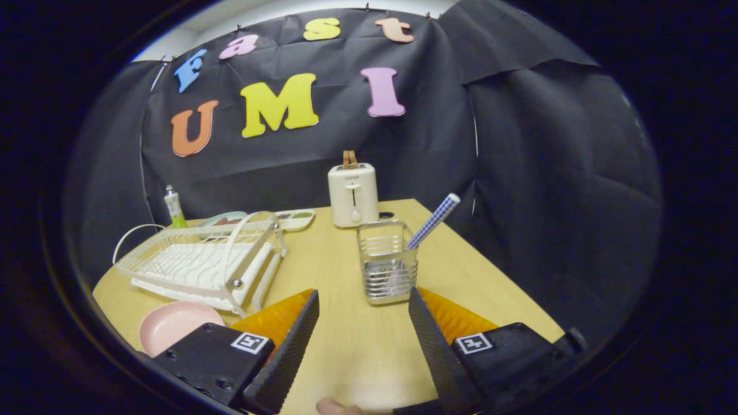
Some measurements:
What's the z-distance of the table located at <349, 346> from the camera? 6.7 inches
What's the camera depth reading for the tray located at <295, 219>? 24.2 inches
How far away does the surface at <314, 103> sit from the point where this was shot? 28.8 inches
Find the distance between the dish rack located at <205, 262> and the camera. 12.8 inches
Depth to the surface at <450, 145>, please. 33.5 inches
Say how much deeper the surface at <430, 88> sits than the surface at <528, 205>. 6.8 inches
